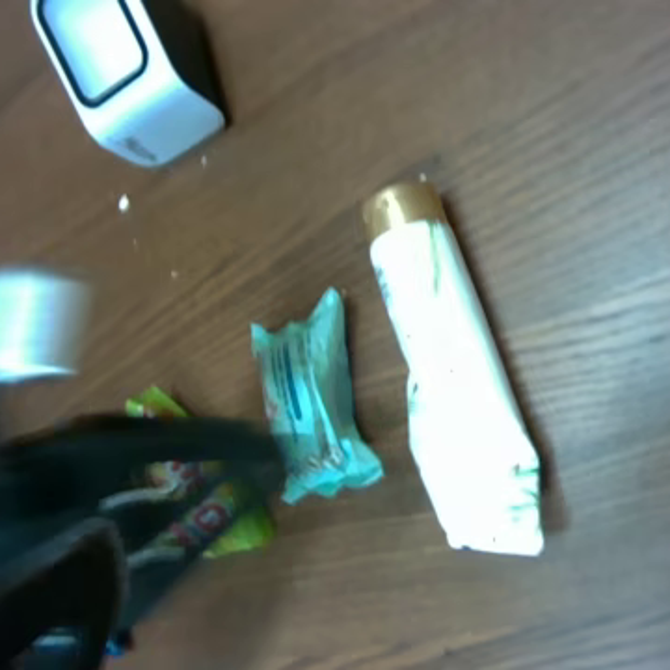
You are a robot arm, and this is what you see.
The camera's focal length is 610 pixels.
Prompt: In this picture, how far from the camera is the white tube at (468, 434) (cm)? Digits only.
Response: 32.1

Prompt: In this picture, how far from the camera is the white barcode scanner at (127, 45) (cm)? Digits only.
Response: 40.1

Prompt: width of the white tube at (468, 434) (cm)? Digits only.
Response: 5.3

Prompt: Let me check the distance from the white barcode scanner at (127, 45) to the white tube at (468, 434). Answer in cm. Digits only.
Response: 34.0

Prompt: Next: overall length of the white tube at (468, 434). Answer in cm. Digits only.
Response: 21.1

